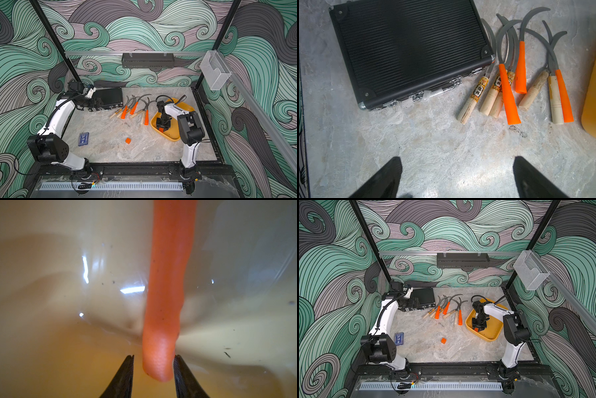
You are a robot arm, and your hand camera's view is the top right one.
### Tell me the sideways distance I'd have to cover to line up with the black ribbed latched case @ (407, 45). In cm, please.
10.1 cm to the left.

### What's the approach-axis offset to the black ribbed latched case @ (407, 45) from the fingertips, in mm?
Roughly 202 mm.

